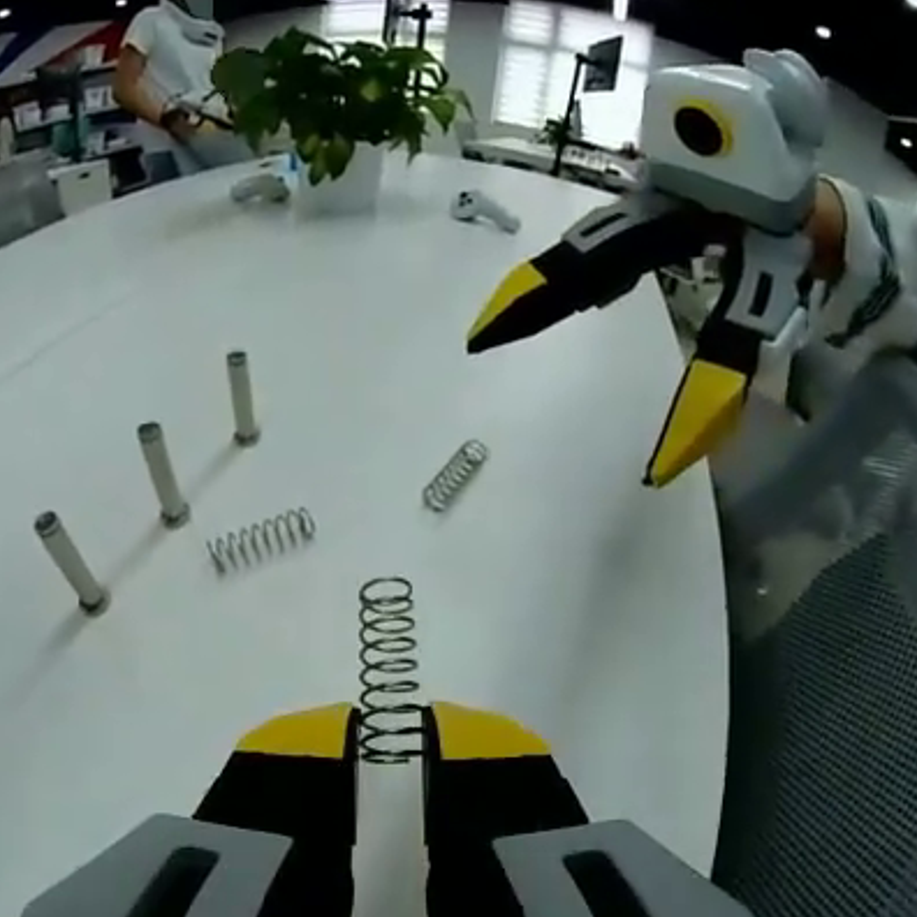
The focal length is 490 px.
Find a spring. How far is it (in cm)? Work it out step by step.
Location: (255, 543)
Endpoints: (210, 559), (312, 521)
Apparent size = √((312 − 210)² + (559 − 521)²) = 109 px
True size ≈ 5.4 cm
Depth = focal length × true size ÷ apparent size = 490 × 5.4 ÷ 109 = 24.3 cm
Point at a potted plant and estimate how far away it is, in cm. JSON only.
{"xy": [357, 100], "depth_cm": 55.0}
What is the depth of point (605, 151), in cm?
247.9
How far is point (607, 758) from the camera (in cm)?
16.4
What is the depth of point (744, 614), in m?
0.244
